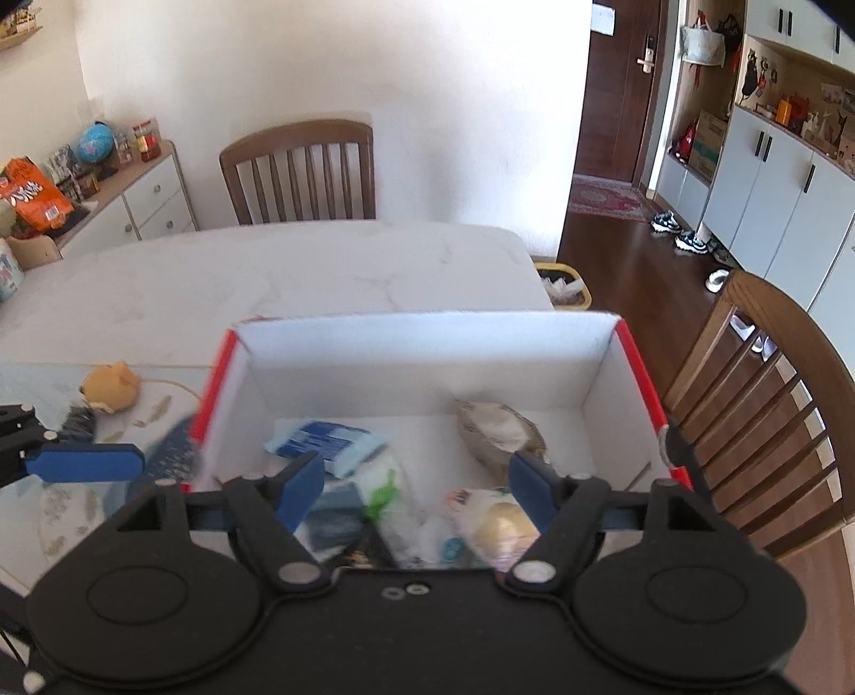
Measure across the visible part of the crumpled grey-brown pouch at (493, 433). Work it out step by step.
Actual size ~ 4.9 cm
Edge pixels: (467, 449), (524, 416)
Size in the image = sqrt((524 - 467)**2 + (449 - 416)**2) = 66 px
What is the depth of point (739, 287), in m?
0.473
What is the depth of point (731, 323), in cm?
148.4
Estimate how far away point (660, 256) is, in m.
1.895
